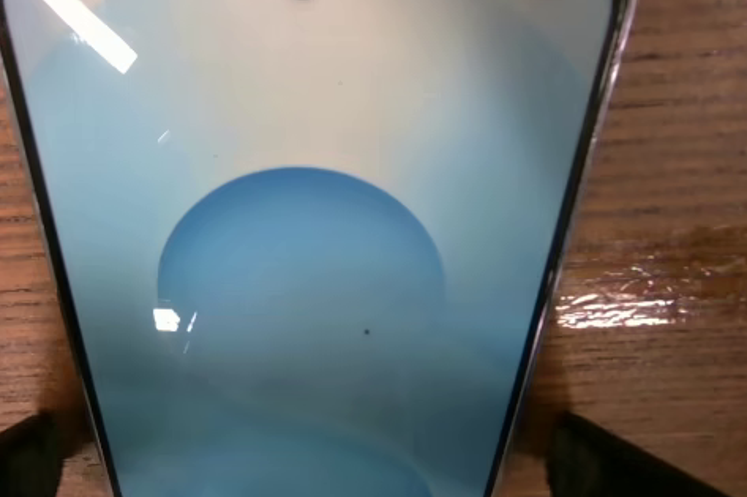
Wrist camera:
Query: Describe the move, relative to the hand, that would put the fingertips at the phone.
Result: 0.0 centimetres to the right; 5.7 centimetres up; 0.2 centimetres back
